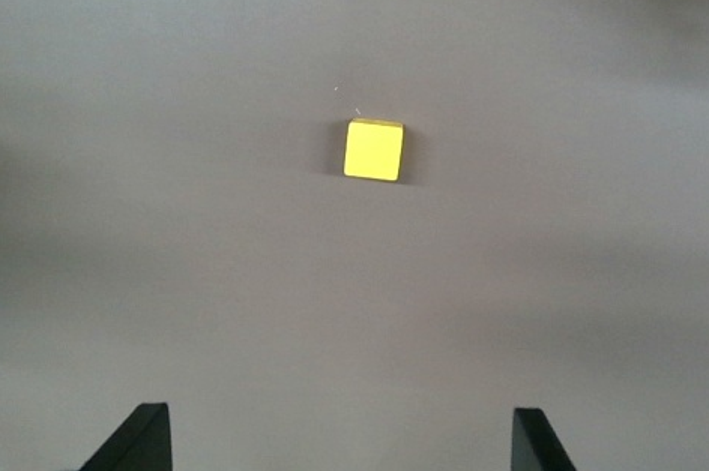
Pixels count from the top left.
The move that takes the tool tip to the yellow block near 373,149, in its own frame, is 0.003 metres to the right, 0.073 metres up and 0.376 metres forward.
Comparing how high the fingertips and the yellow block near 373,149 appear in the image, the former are lower.
